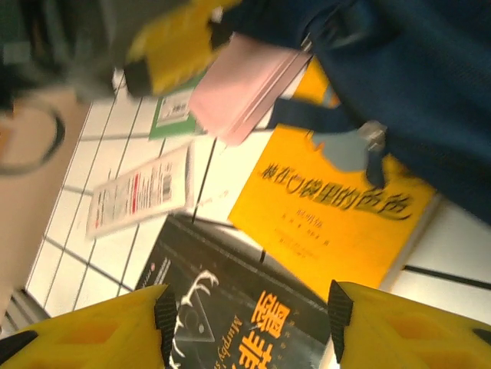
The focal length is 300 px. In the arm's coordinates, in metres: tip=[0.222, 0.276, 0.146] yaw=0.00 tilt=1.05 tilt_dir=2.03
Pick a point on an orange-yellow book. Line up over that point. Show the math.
Orange-yellow book: pixel (330, 216)
Going straight down, the gripper lands at: (375, 310)
Gap right in the image ≈ -0.019 m
Gap up in the image ≈ 0.062 m
Image right, in the arm's axes = (cos(yaw), sin(yaw)) = (cos(0.00), sin(0.00)) = (1.000, 0.000)
Image up, in the arm's axes = (-sin(yaw), cos(yaw)) = (0.000, 1.000)
Move = gap right × image right + gap up × image up = -0.019 × (1.000, 0.000) + 0.062 × (0.000, 1.000) = (-0.019, 0.062) m
Target = tip + move = (0.222, 0.276) + (-0.019, 0.062) = (0.203, 0.338) m
Distance to move = √((-0.019)² + 0.062²) = 0.065 m
Lined up already (within 0.02 m)? 0.065 ≥ 0.02, so no
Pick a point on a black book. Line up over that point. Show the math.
Black book: pixel (223, 307)
Going straight down, the gripper lands at: (375, 310)
Gap right in the image ≈ -0.122 m
Gap up in the image ≈ 0.006 m
Image right, in the arm's axes = (cos(yaw), sin(yaw)) = (cos(0.00), sin(0.00)) = (1.000, 0.000)
Image up, in the arm's axes = (-sin(yaw), cos(yaw)) = (0.000, 1.000)
Move = gap right × image right + gap up × image up = -0.122 × (1.000, 0.000) + 0.006 × (0.000, 1.000) = (-0.122, 0.006) m
Target = tip + move = (0.222, 0.276) + (-0.122, 0.006) = (0.100, 0.282) m
Distance to move = √((-0.122)² + 0.006²) = 0.122 m
Lined up already (within 0.02 m)? 0.122 ≥ 0.02, so no
